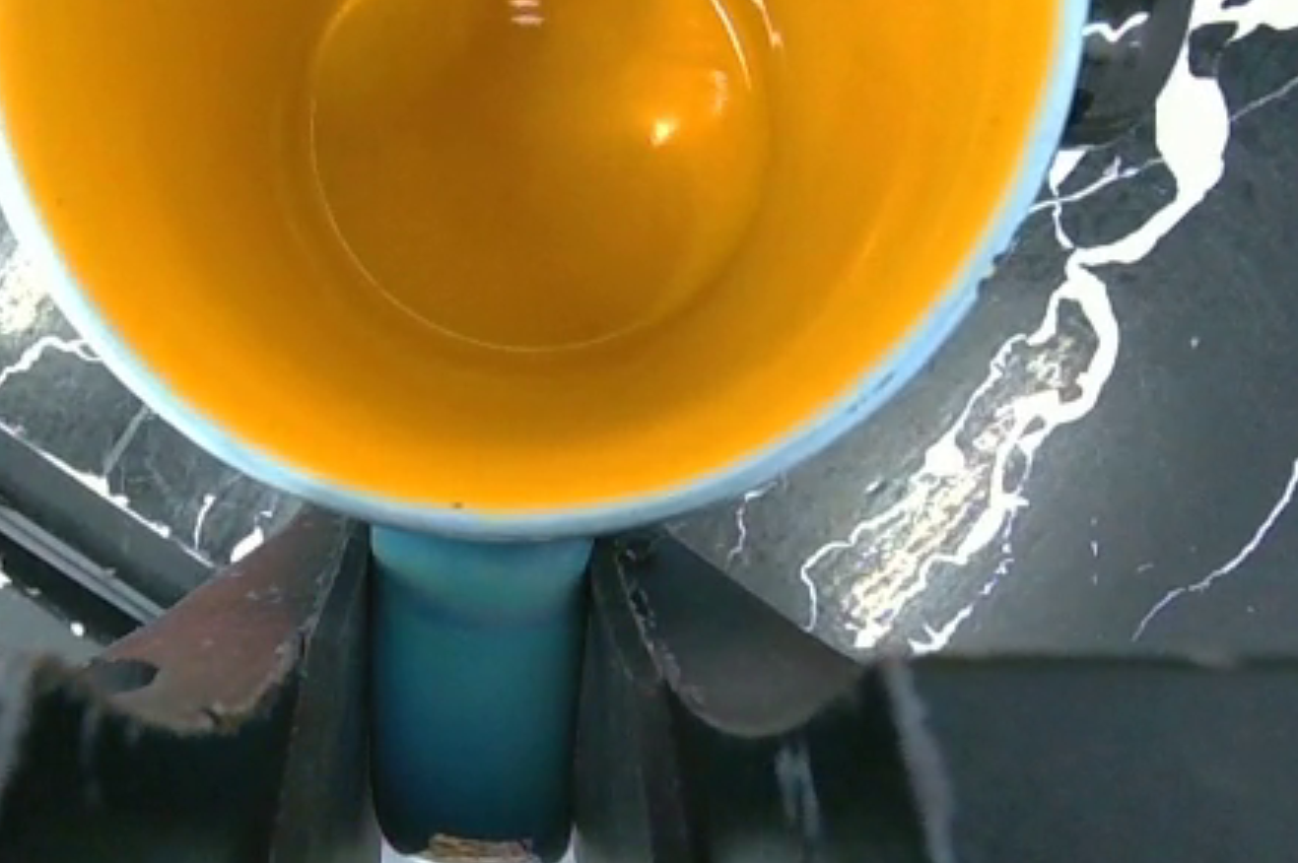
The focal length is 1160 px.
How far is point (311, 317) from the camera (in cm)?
12.6
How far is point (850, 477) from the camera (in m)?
0.215
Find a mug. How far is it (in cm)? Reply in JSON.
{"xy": [521, 13], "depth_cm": 14.6}
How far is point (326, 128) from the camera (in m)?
0.150
